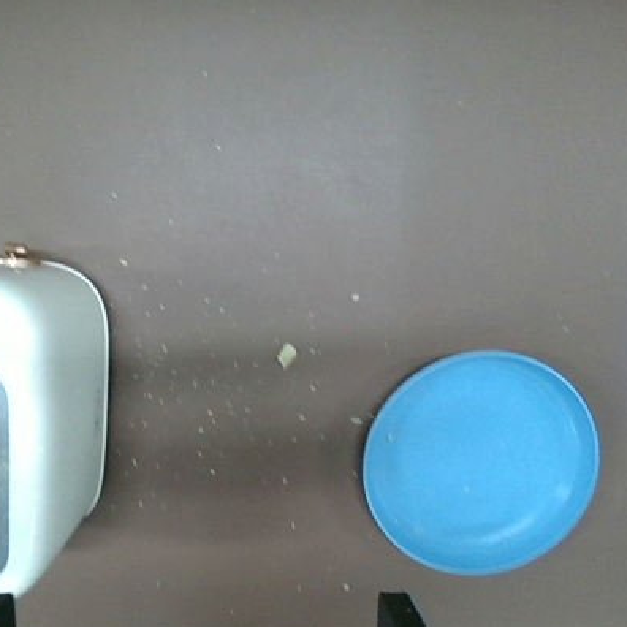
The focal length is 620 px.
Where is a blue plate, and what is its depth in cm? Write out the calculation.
Pixel: (480, 458)
Endpoints: (363, 463), (599, 463)
Span in the image = 599 - 363 = 236 px
True span ≈ 19.7 cm
Depth = focal length · true span / span in the image = 620 · 19.7 / 236 = 51.8 cm
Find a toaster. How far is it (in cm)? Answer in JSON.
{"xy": [5, 334], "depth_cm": 36.8}
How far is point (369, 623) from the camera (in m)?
0.575
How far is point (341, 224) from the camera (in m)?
0.503
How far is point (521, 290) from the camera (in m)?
0.510
